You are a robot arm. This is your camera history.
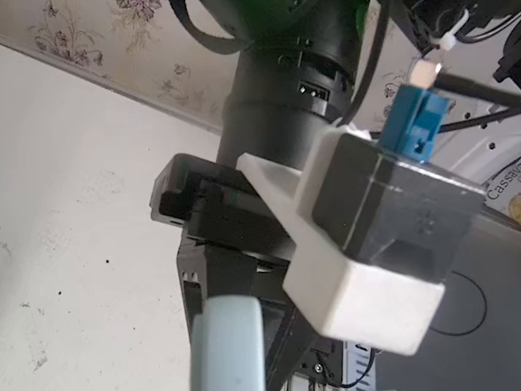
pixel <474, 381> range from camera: 25.8 inches.
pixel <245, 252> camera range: 7.4 inches.
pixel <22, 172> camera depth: 23.2 inches.
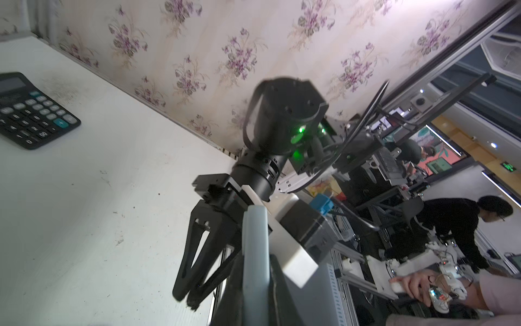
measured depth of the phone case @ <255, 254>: 2.9 inches.
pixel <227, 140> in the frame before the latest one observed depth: 8.5 inches.
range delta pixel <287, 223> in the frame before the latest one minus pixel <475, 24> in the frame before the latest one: -2.9 inches.
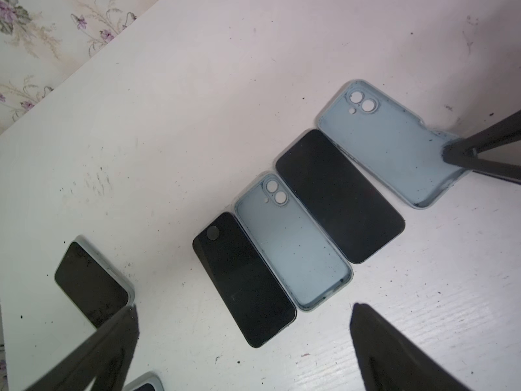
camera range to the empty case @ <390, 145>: 10.4 inches.
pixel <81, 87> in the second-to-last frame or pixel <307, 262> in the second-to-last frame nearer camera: Pixel <307, 262> in the second-to-last frame.
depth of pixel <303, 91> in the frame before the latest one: 7.4 inches.
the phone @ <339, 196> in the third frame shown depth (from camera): 10.4 inches.
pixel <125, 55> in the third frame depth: 15.6 inches.
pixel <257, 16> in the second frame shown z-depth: 21.4 inches.
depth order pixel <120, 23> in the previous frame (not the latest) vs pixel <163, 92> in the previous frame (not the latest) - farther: Pixel <163, 92> in the previous frame (not the latest).
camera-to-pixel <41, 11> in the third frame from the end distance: 30.1 inches.
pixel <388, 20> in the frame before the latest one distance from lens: 20.9 inches.
